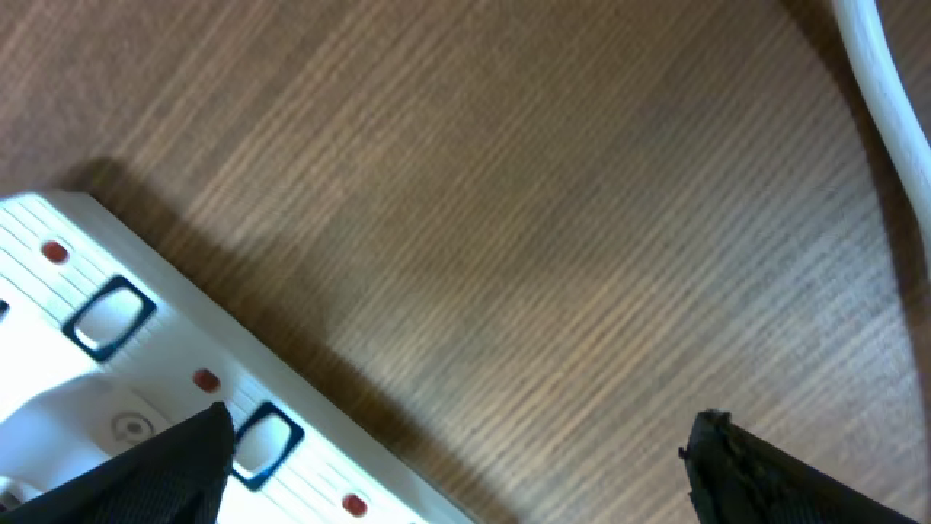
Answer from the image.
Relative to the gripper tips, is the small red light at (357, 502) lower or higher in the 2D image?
In the 2D image, the small red light at (357, 502) appears lower than the gripper tips.
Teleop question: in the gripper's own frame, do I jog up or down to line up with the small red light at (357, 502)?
The gripper should go down.
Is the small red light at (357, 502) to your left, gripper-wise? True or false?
true
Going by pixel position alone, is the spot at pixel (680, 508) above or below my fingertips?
The spot at pixel (680, 508) appears below the fingertips in the photo.
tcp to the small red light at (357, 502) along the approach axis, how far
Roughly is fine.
2 centimetres more.
